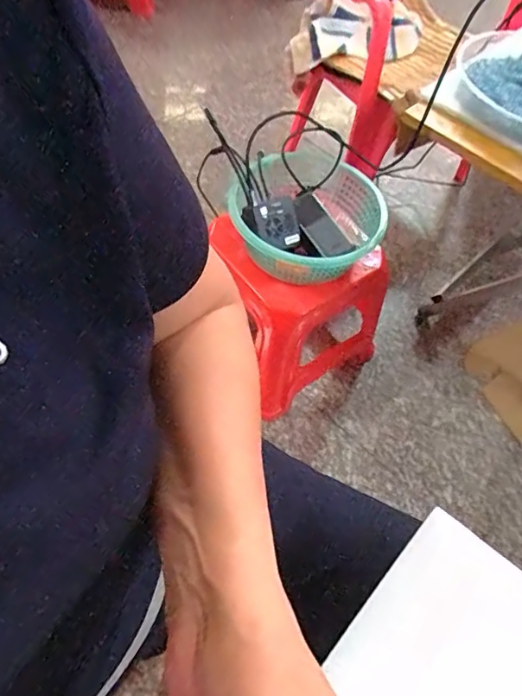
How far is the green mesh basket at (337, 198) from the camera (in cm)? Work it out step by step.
Opposite edges: (227, 212), (388, 212)
Real size ≈ 26.2 cm
Apparent size = 388 - 227 = 161 px
Focal length ≈ 520 px
Depth = focal length * real size / apparent size = 520 * 26.2 / 161 = 84.6 cm
